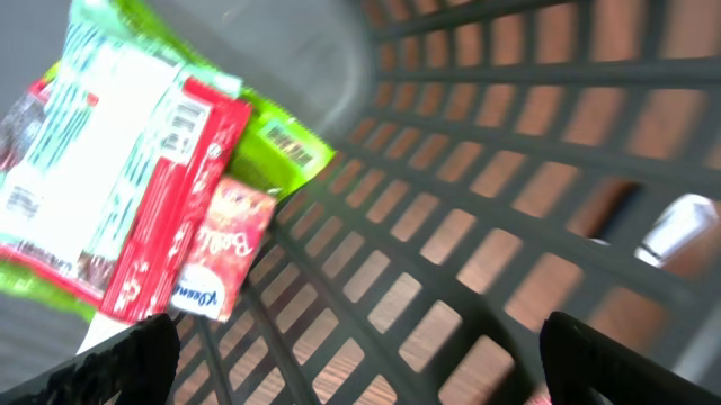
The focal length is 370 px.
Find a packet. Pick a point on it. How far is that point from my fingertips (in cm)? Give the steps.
Where the fingertips would meet: pixel (358, 332), depth ≈ 9.5 cm
Packet: pixel (239, 215), depth ≈ 19.2 cm
Ahead = object depth - fingertip depth = 19.2 - 9.5 = 9.7 cm
Right of the fingertips ≈ -6.3 cm
Down from the fingertips ≈ -2.8 cm
Straight-line distance = sqrt(ahead^2 + right^2 + down^2) = sqrt(9.7^2 + (-6.3)^2 + (-2.8)^2) = 11.9 cm
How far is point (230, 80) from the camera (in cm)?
18.8
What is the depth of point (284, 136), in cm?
21.8
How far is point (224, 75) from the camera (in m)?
0.188
